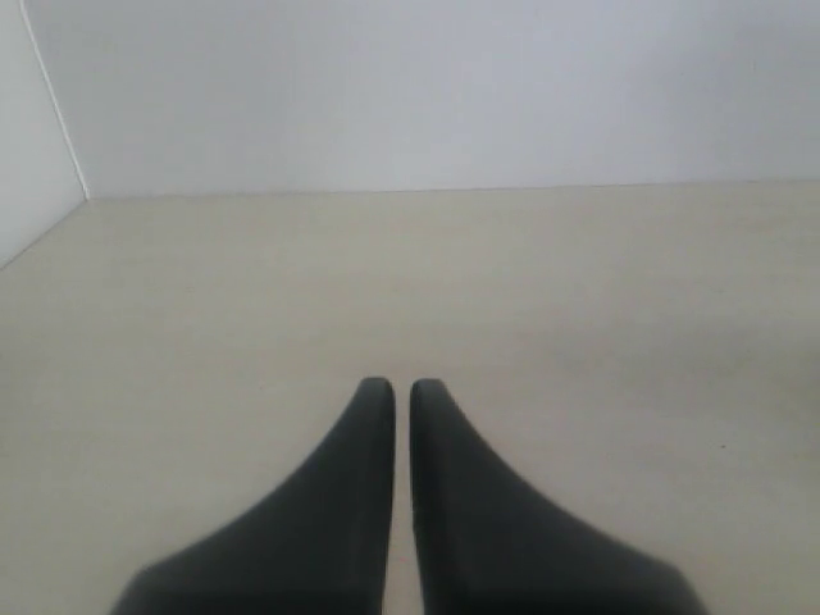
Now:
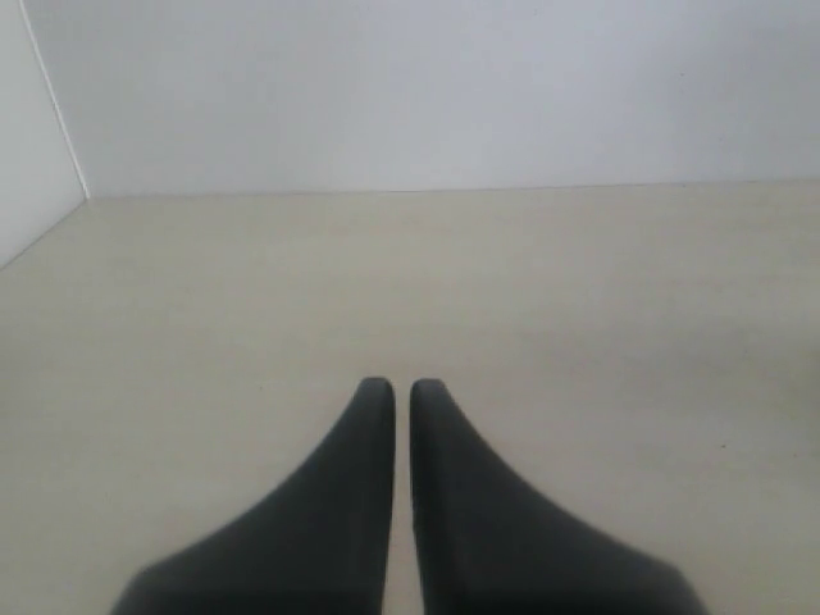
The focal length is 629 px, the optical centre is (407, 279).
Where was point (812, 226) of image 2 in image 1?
[813, 226]
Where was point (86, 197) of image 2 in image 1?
[86, 198]
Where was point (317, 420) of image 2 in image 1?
[314, 420]
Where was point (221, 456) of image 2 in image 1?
[218, 456]
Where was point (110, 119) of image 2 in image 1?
[110, 119]
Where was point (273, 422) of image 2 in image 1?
[271, 422]
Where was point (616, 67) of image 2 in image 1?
[617, 67]
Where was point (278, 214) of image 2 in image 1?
[278, 214]
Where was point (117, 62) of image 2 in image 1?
[117, 62]
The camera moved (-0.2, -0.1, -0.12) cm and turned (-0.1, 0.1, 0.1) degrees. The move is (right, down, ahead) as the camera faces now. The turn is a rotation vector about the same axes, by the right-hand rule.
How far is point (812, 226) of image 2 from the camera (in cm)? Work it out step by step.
Same point in image 1: (813, 226)
Lens distortion: small
With the camera's turn undone = (813, 226) rotated by (0.1, -0.1, -0.1) degrees = (811, 224)
Disparity in y = 224 − 226 = -2 px, too small to triangulate
Depth by eye ≈ 57.9 cm
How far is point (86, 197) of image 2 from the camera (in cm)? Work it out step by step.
Same point in image 1: (86, 198)
Lens distortion: small
With the camera's turn undone = (86, 198) rotated by (0.1, -0.1, -0.1) degrees = (84, 197)
Disparity in x = 84 − 86 = -2 px, too small to triangulate
Depth by eye ≈ 75.4 cm
